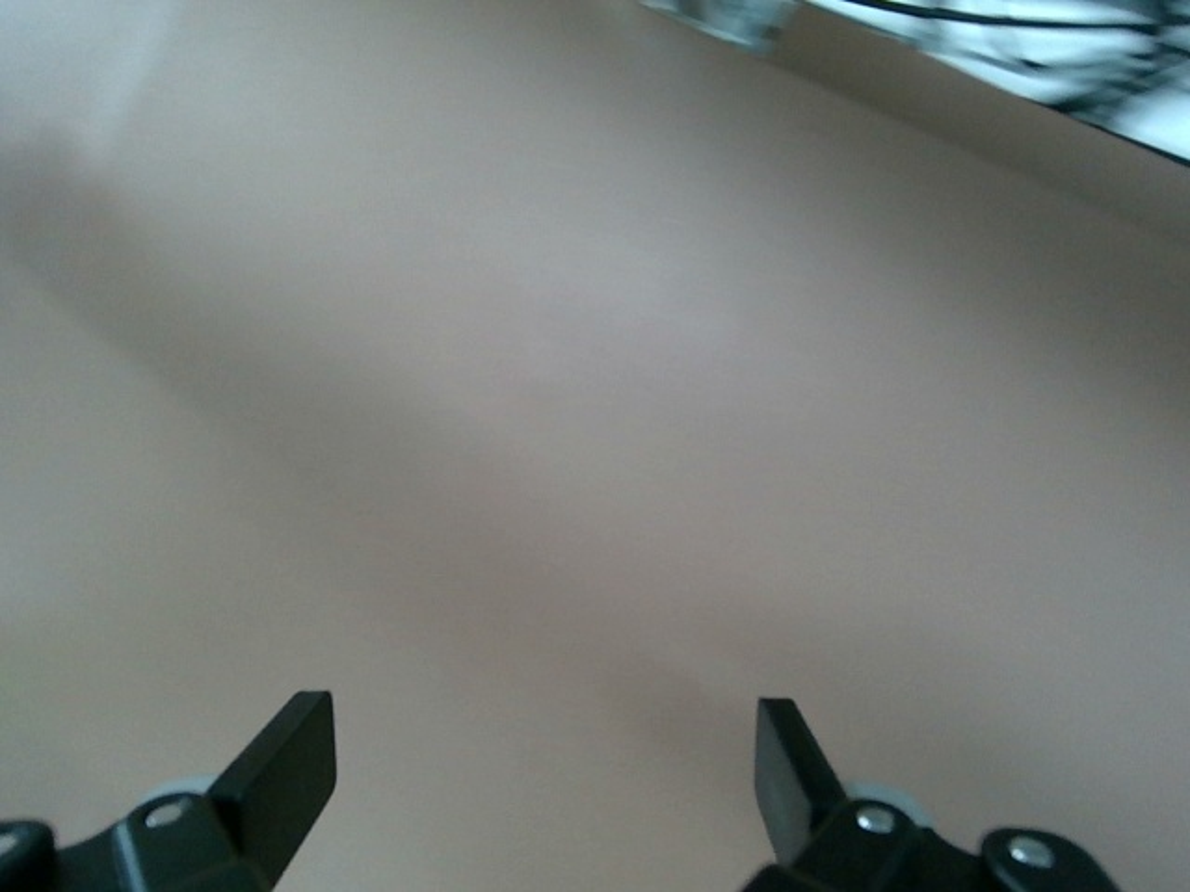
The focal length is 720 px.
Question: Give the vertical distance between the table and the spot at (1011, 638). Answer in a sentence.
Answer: Its height is 0.0 cm.

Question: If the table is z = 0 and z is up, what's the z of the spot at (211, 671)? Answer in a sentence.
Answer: Its height is 1.7 cm.

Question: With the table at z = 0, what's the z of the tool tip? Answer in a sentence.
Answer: The drop is 32.6 cm.

